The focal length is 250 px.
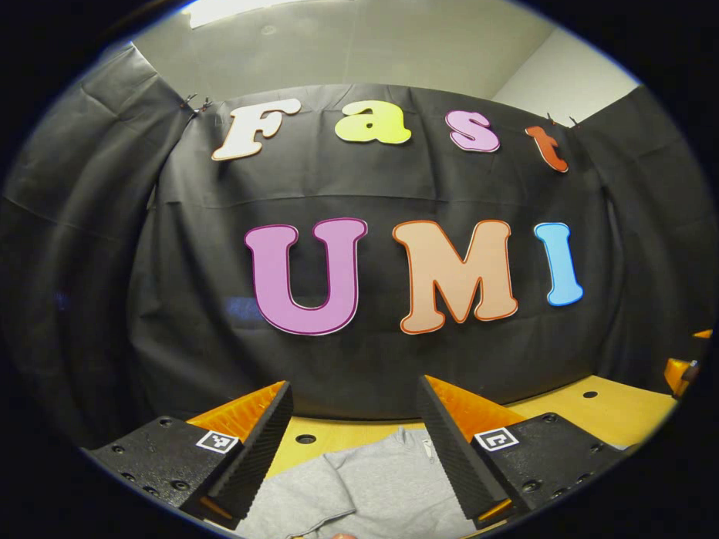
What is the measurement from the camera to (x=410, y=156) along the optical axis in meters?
0.679

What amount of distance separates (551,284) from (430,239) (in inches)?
15.60

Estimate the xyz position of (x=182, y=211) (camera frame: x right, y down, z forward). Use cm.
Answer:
(-55.2, -20.7, 60.8)

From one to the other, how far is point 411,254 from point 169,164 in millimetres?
905

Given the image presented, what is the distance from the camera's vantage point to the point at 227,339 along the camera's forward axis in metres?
0.596

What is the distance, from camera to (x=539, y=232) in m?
0.581

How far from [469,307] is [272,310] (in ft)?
1.660

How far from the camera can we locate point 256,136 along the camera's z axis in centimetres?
69.9

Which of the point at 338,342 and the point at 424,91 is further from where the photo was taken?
the point at 424,91

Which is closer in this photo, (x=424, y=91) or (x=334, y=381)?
(x=334, y=381)

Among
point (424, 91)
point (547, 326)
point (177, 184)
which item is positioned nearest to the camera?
point (547, 326)

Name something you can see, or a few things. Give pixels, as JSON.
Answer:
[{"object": "grey garment", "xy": [370, 483]}, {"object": "wooden table", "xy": [602, 411]}]

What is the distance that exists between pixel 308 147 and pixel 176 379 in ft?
3.000

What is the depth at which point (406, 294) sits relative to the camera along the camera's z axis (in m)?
0.610

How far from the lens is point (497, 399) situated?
0.522 m

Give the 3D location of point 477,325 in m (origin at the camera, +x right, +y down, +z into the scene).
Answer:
(0.302, 0.163, 0.568)

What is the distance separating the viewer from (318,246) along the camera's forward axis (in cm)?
63.0

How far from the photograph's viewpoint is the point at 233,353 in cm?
59.5
